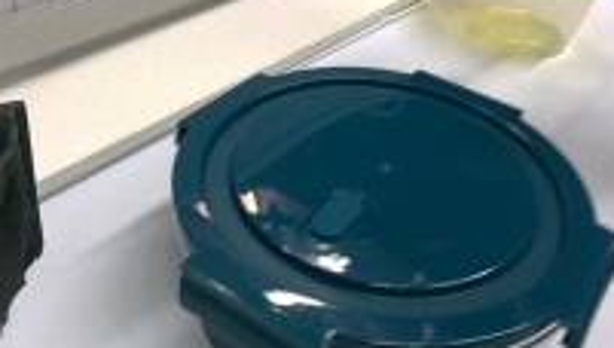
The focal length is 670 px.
Looking at this photo, would you say the spot at pixel <291, 340> is nearer to the camera than the spot at pixel <526, 1>?
yes
The spot at pixel <230, 132> — depth? Roughly is fine. Don't use digits.
twenty-five centimetres
Quick one: depth of the spot at pixel <374, 151>? Roughly is fine. Don't use digits.
twenty-four centimetres
Depth check: is the spot at pixel <313, 90> in front of the spot at pixel <184, 236> from the camera's point of view?
no
